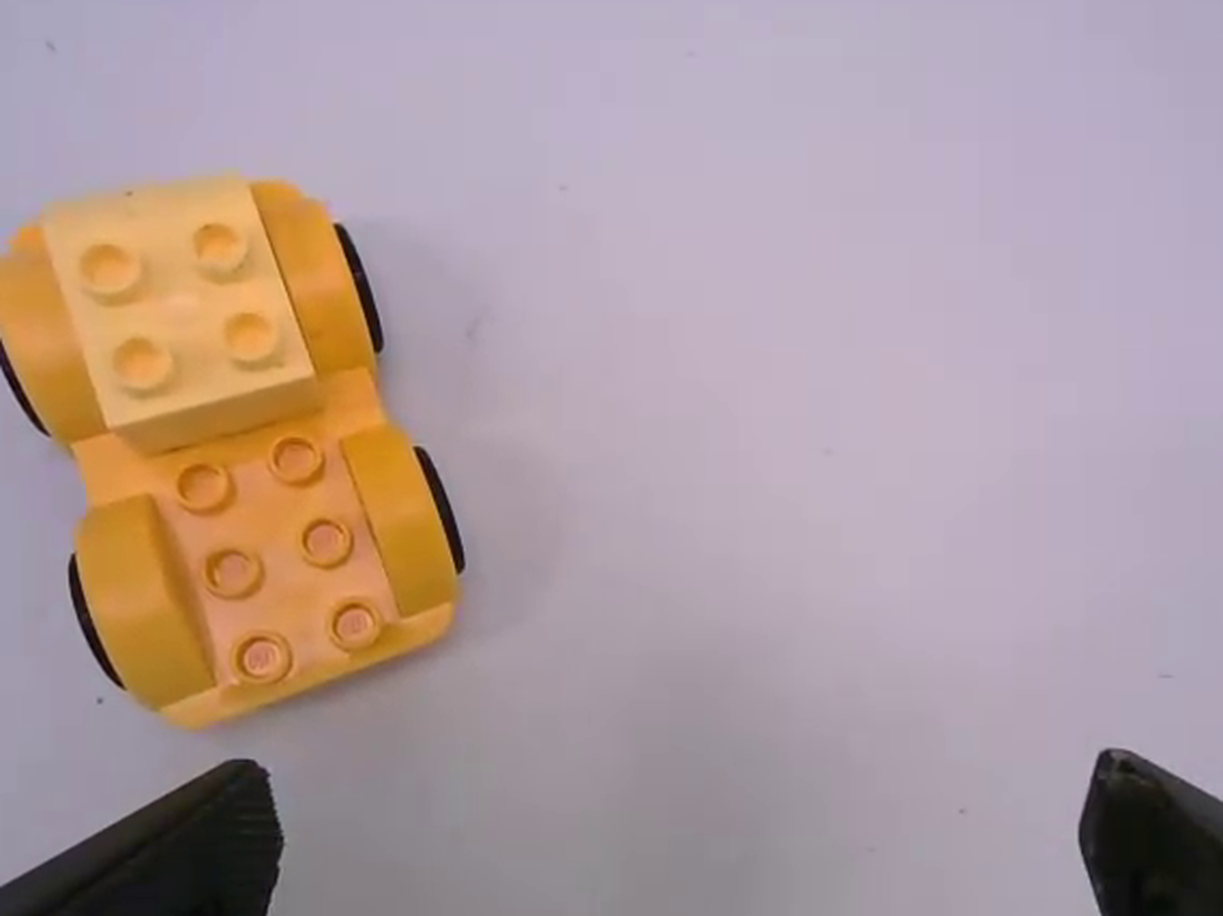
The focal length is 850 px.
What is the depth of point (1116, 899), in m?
0.088
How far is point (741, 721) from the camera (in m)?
0.189
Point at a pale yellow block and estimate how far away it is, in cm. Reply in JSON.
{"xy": [177, 297], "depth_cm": 13.4}
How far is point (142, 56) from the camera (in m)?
0.178
